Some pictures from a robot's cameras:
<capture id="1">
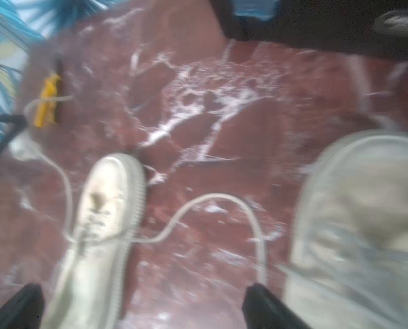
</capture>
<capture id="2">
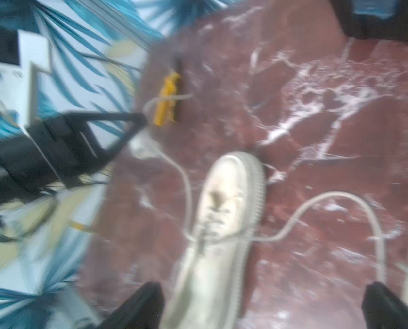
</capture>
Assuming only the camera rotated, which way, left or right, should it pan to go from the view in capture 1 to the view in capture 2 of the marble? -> left
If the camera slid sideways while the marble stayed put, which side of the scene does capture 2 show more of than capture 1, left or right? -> left
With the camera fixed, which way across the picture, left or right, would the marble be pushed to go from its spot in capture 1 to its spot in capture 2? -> right
